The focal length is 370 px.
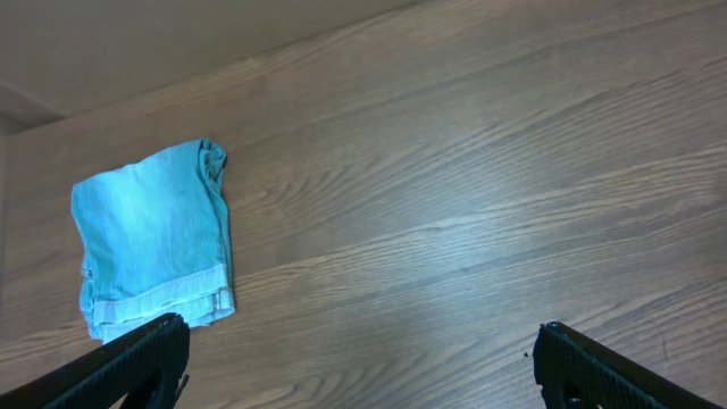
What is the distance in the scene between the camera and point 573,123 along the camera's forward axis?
1.749 ft

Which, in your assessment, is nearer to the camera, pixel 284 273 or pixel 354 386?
pixel 354 386

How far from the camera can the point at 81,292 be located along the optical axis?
21.06 inches

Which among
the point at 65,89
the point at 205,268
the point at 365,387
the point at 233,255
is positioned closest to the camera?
the point at 365,387

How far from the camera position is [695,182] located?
48.7 centimetres

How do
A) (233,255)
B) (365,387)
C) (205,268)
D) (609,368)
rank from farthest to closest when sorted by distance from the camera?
1. (233,255)
2. (205,268)
3. (365,387)
4. (609,368)

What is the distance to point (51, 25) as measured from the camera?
51.3 cm

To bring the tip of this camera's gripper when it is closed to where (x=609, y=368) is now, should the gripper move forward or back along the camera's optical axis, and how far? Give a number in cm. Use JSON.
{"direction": "back", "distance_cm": 2.7}

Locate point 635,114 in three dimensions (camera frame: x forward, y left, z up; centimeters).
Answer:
(52.4, -38.8, 13.1)

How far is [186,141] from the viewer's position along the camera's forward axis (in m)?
0.622

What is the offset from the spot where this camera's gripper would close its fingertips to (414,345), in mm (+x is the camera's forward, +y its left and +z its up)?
(390, -65, -151)

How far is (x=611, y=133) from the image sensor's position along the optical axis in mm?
521

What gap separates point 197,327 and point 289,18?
502mm

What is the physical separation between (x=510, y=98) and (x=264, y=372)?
0.534 metres

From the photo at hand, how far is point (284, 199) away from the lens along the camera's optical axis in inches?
22.34

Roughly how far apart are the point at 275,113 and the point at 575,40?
19.22 inches

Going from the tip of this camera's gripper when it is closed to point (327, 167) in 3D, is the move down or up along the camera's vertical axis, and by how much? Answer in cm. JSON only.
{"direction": "up", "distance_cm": 9.2}

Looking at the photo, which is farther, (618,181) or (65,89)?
(65,89)

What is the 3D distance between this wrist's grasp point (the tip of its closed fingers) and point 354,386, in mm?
438

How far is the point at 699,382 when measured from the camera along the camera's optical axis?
1.410 feet

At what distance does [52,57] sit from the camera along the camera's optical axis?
21.97 inches

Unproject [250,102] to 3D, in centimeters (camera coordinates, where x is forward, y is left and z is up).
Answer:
(62.4, 19.4, 17.4)

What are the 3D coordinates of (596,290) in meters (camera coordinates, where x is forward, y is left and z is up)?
(0.471, -0.299, -0.109)

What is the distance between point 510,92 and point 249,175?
0.426 metres

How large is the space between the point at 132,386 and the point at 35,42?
2.245ft

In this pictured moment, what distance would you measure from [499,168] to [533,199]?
6.3 centimetres

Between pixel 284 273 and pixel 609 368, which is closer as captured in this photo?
pixel 609 368
